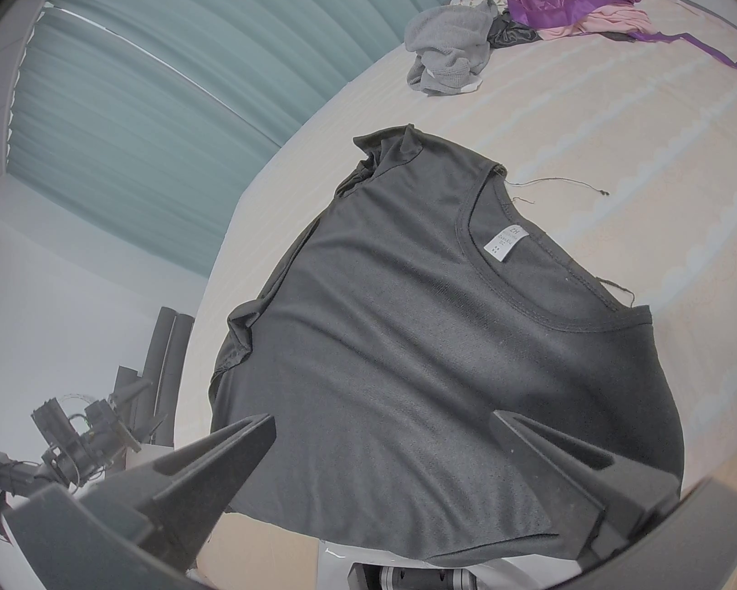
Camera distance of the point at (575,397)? About 9.6 cm.
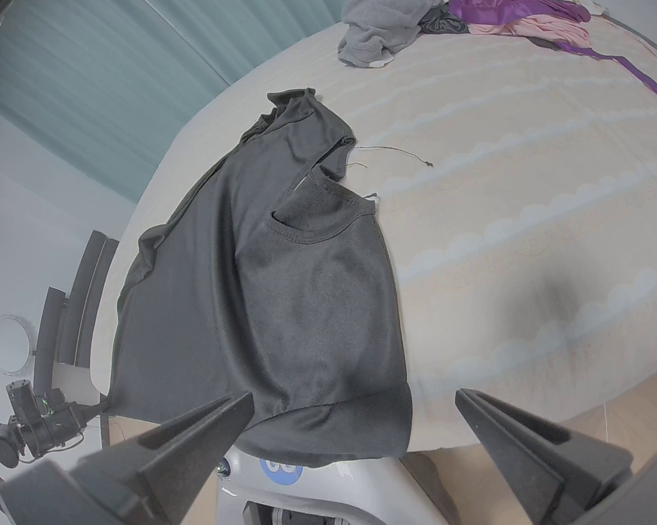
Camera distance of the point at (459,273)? About 12.9 cm.
